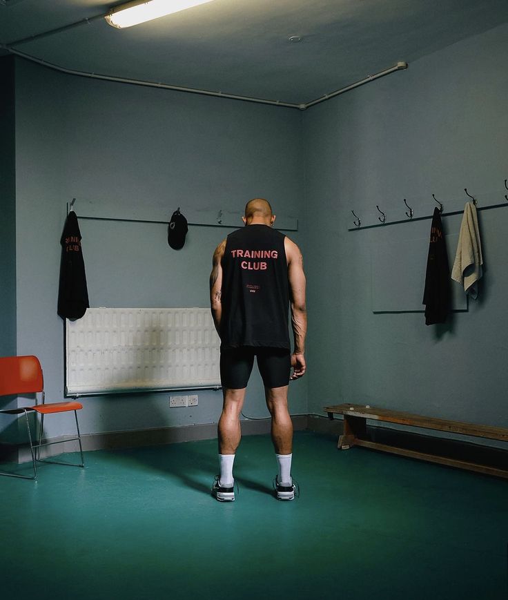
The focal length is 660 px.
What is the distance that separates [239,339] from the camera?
371cm

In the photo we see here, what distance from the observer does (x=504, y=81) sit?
4.55 meters

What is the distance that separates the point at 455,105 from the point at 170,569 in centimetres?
382

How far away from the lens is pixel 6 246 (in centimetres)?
512

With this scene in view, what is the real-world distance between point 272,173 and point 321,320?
4.83 ft

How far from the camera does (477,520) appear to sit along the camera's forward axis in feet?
11.2

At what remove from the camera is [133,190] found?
18.5ft

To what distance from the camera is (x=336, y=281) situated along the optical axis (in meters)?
6.06

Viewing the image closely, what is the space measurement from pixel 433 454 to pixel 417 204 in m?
1.92

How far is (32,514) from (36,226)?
2.38 metres

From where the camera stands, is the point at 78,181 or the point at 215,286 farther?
the point at 78,181

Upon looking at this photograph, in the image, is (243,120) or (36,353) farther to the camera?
(243,120)

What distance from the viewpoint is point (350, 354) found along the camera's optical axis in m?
5.87

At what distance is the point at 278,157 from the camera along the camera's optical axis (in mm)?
6355

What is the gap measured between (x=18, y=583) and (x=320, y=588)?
119 centimetres

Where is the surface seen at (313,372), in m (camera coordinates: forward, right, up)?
(6.29, 0.57, -0.69)

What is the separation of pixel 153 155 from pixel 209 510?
3.27 m

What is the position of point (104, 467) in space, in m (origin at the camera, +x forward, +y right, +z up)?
(4.72, -1.06, -1.19)

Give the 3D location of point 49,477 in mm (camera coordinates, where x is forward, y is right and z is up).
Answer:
(4453, -1374, -1191)

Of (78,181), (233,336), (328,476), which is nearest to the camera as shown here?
(233,336)

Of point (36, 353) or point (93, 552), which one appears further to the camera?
point (36, 353)

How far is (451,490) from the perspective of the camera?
402 cm

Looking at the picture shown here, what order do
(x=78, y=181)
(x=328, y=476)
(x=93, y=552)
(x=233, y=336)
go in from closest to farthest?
(x=93, y=552) → (x=233, y=336) → (x=328, y=476) → (x=78, y=181)
